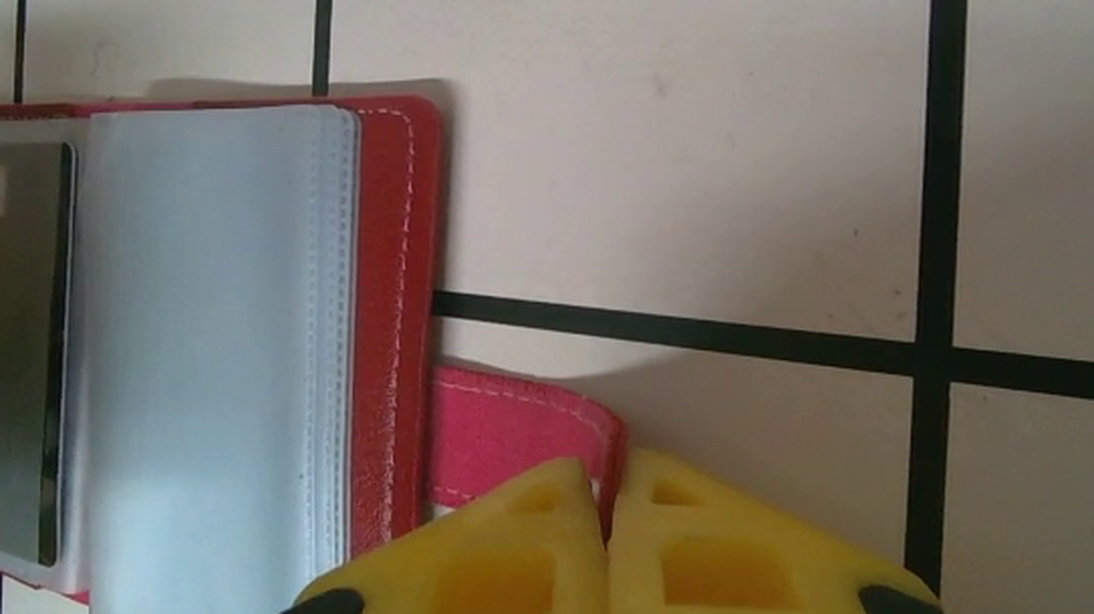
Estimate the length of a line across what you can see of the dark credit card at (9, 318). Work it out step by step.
Real size ≈ 8.1 cm
Edge pixels: (9, 145), (9, 552)
Size in pixels = 552 − 145 = 407 px
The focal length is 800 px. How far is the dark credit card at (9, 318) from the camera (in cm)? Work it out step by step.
Distance from the camera = focal length × real size ÷ size in pixels = 800 × 8.1 ÷ 407 = 15.9 cm
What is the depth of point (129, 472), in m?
0.141
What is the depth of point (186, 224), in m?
0.133
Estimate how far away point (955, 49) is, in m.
0.090
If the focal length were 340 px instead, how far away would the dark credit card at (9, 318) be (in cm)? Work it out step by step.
Distance from the camera = focal length × real size ÷ size in pixels = 340 × 8.1 ÷ 407 = 6.8 cm
